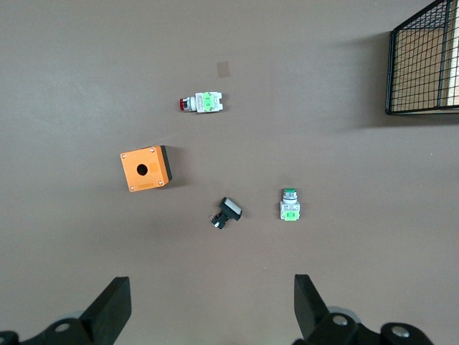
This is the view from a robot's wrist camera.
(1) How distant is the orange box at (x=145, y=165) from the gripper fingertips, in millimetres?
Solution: 401
